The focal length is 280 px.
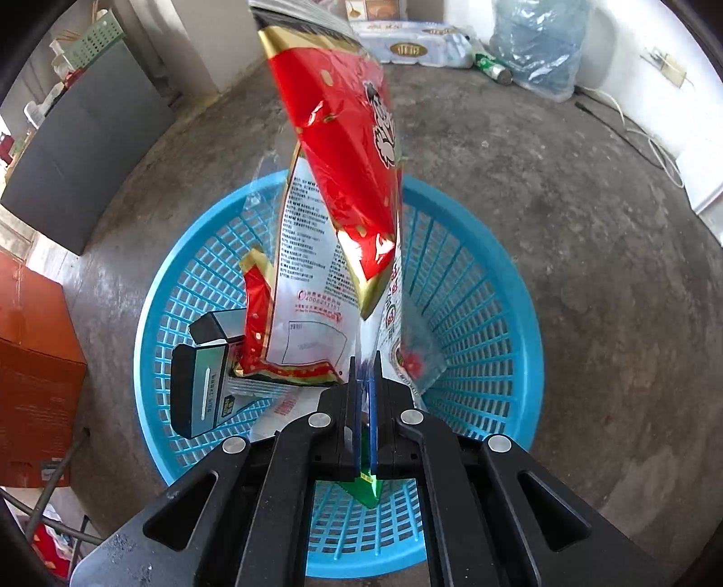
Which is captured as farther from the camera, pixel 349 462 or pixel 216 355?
pixel 216 355

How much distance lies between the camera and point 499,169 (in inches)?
16.27

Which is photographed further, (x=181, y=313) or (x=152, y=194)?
(x=152, y=194)

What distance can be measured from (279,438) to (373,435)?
0.093 ft

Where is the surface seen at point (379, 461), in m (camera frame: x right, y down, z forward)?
(0.003, 0.045, 0.067)

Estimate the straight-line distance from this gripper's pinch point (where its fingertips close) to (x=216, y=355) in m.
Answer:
0.094

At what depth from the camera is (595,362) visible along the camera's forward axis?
1.009 feet

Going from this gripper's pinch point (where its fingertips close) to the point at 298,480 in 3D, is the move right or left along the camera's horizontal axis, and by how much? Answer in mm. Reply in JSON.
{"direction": "left", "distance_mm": 18}

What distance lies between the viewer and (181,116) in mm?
609

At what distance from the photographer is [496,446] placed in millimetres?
64

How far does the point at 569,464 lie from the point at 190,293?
1.633 ft

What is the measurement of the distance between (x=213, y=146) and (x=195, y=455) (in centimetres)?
65.1

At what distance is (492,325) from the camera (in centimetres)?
15.9

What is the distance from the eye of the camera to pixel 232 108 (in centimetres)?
56.2

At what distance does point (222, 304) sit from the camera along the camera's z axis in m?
0.204

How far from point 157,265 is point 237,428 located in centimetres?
43.3

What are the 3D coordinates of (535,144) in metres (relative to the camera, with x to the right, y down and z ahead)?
(0.336, -0.311, 0.427)

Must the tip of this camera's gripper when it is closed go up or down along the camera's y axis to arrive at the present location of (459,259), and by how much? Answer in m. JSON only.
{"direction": "up", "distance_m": 0.061}

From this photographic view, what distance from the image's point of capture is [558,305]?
1.112 ft

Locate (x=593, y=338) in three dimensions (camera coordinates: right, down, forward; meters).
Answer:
(0.339, 0.062, 0.318)

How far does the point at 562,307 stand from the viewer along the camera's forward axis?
0.337 metres

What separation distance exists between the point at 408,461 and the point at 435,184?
16.79 inches

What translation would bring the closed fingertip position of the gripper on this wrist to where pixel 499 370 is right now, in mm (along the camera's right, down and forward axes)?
(78, 8, 22)

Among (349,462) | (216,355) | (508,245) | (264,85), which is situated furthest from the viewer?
(264,85)

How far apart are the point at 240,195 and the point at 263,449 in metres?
0.156

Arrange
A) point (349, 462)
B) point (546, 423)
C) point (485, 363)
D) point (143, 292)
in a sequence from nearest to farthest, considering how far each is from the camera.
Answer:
point (349, 462) → point (485, 363) → point (546, 423) → point (143, 292)
